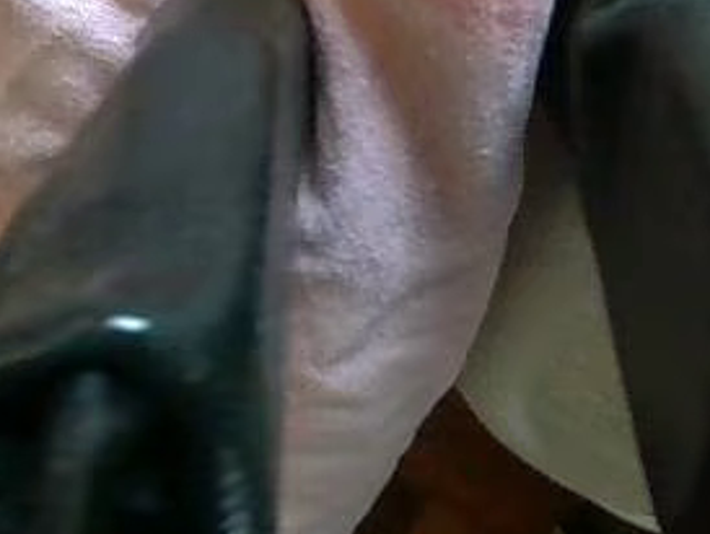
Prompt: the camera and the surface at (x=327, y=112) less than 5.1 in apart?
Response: Yes.

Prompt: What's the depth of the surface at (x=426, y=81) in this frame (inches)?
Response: 3.2 in.

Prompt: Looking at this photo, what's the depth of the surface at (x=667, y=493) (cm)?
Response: 7.6 cm.

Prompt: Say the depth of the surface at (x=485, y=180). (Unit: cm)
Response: 8.8 cm.

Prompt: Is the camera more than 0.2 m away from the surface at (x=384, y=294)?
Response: No.

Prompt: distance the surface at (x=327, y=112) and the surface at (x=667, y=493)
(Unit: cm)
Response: 3.9 cm.

